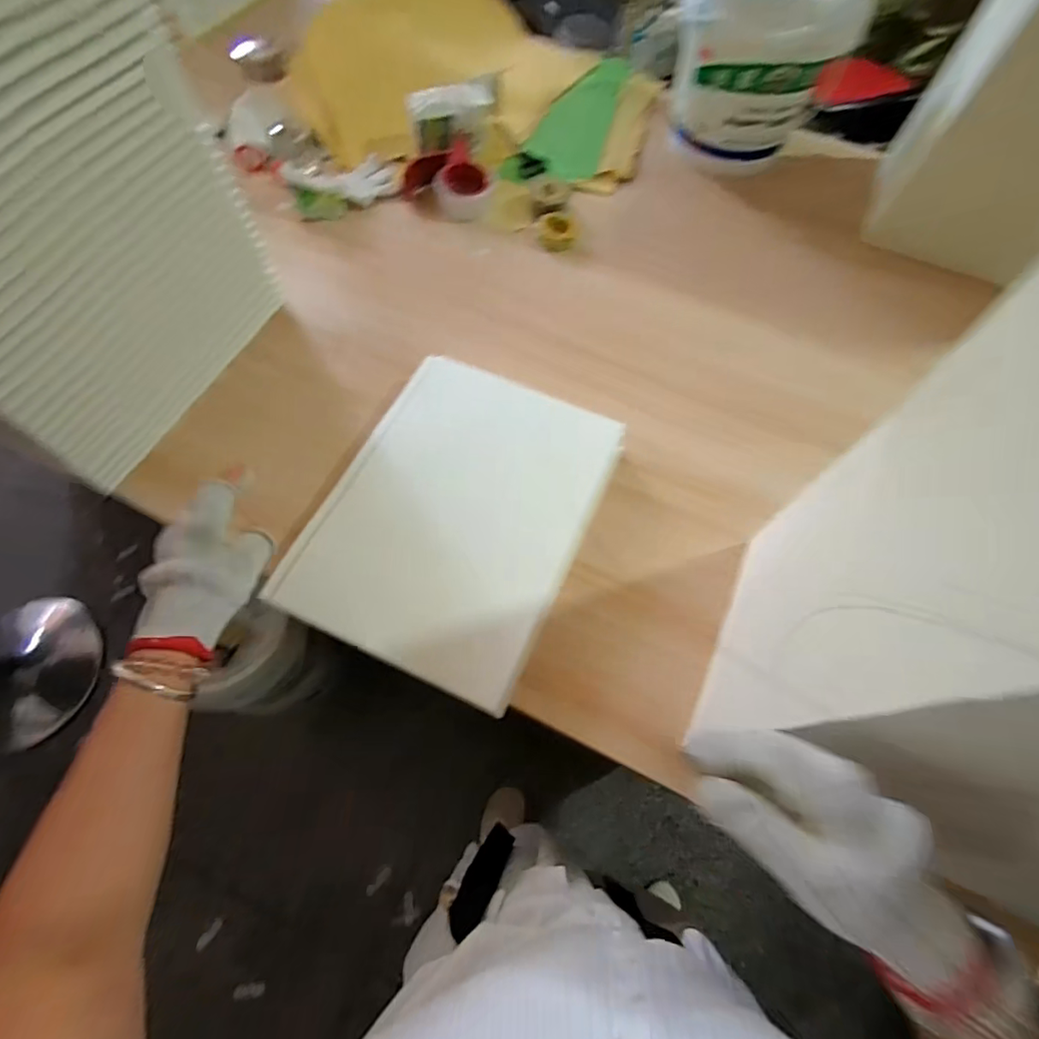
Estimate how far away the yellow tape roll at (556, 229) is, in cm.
86.9
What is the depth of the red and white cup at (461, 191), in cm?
86.5
